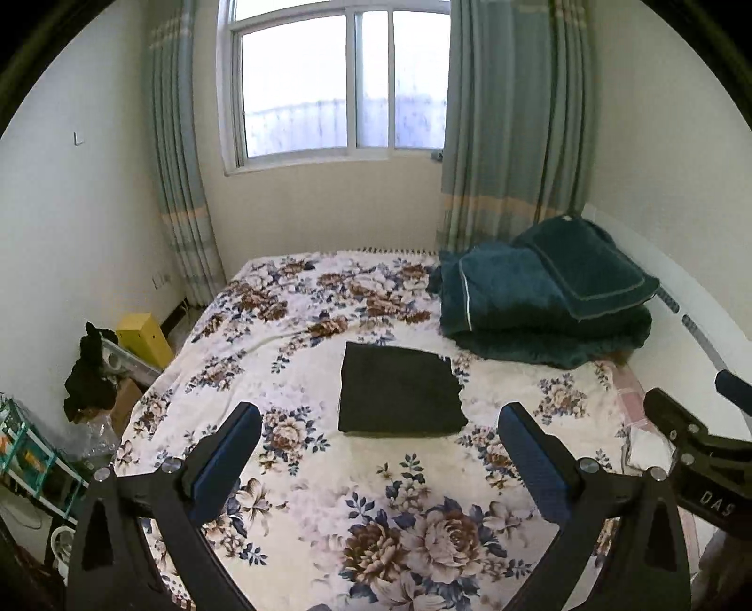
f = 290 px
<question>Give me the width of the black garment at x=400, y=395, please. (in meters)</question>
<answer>Approximately 0.189 meters.</answer>
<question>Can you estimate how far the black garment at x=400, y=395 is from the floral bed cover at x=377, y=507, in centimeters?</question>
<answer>It comes to 17.6 centimeters.</answer>
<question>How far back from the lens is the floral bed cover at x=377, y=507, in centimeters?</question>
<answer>Roughly 34.0 centimeters.</answer>
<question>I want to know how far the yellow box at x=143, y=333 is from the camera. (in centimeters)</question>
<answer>Close to 77.2 centimeters.</answer>
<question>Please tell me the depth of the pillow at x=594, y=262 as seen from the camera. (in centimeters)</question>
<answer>That's 49.9 centimeters.</answer>
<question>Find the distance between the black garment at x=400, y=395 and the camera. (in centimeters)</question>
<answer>Around 43.5 centimeters.</answer>
